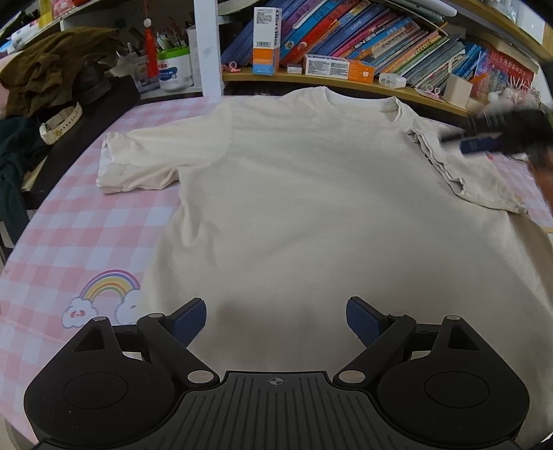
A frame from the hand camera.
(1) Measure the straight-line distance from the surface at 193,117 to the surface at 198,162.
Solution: 14.1 centimeters.
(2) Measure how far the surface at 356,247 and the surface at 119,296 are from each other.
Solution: 19.9 centimeters.
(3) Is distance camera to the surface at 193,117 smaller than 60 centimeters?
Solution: Yes.
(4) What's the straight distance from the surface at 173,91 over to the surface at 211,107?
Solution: 17.9 centimeters.
